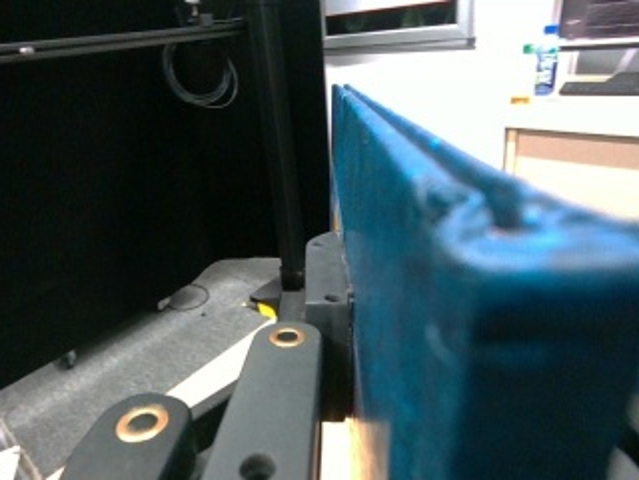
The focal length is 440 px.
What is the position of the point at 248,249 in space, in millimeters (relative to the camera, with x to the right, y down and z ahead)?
(-300, 38, 1845)

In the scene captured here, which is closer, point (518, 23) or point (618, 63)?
point (518, 23)

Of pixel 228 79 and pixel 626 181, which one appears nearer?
pixel 626 181

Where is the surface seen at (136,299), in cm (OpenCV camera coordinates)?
(-68.0, 22.0, 161.5)

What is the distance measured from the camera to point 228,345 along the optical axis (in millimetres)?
1608

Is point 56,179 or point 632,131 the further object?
point 56,179

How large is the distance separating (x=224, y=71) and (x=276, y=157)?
34.8 cm

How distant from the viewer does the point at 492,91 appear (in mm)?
1329

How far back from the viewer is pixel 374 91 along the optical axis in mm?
1602

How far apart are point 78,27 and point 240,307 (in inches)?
44.13

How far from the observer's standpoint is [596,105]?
1232 millimetres

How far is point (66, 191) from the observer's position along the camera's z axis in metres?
1.288

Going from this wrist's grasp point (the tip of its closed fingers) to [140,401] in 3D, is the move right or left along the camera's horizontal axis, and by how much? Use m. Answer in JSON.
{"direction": "left", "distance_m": 0.037}

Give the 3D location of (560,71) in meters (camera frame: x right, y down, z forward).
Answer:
(0.802, -0.562, 1.429)

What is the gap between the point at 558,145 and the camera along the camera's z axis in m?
1.278

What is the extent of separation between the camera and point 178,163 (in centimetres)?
156.7

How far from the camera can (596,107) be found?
47.98 inches

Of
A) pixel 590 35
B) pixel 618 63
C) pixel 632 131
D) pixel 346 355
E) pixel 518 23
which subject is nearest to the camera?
pixel 346 355

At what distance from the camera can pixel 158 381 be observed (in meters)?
1.473

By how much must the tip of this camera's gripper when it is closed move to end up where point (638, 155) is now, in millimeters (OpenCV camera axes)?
(849, -235, 1041)

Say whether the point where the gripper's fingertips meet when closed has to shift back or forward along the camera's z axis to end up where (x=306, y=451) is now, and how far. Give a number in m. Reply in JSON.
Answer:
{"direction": "back", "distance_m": 0.057}

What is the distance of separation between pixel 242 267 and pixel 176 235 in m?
0.490

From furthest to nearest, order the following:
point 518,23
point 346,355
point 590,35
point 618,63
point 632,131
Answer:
point 618,63 → point 590,35 → point 518,23 → point 632,131 → point 346,355

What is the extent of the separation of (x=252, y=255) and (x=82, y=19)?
1008mm

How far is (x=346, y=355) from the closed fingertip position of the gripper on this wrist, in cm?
2.6

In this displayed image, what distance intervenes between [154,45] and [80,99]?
0.862 feet

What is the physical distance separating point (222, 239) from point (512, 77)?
1247mm
